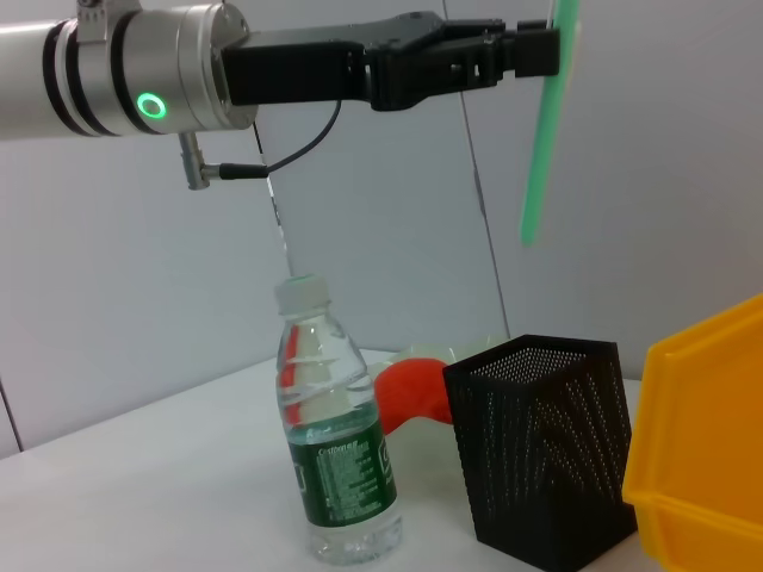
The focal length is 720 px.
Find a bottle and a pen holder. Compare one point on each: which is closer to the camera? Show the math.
Bottle: pixel (327, 399), depth ~ 42.8 cm
Pen holder: pixel (539, 410), depth ~ 37.4 cm
Compare the depths: 37.4 < 42.8
Closer to the camera: pen holder
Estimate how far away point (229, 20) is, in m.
0.381
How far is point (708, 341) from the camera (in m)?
0.358
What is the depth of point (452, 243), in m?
0.802
